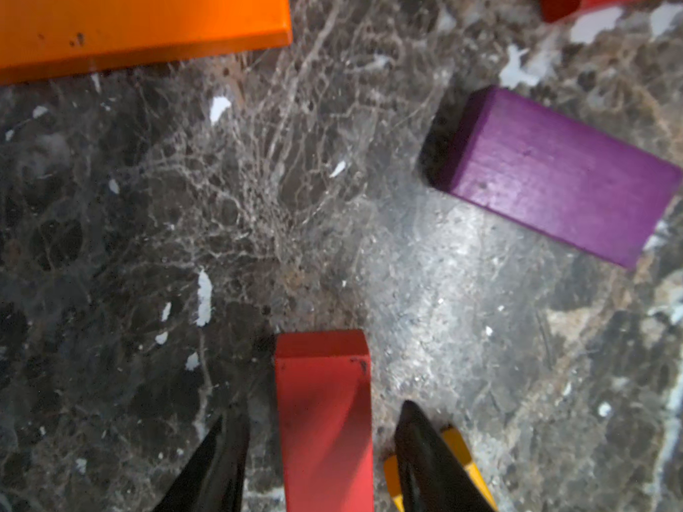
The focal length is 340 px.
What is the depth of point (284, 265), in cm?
11.1
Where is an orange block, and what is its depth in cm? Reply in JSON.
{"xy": [46, 5], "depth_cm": 8.4}
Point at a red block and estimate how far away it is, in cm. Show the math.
Position in the image: (322, 363)
Opposite edges: (280, 433), (371, 429)
Apparent span = √((371 − 280)² + (433 − 429)²) = 91 px
Real span ≈ 2.8 cm
Distance = focal length × real span / apparent span = 340 × 2.8 / 91 = 10.5 cm
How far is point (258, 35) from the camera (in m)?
0.09
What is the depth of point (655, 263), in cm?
11.0
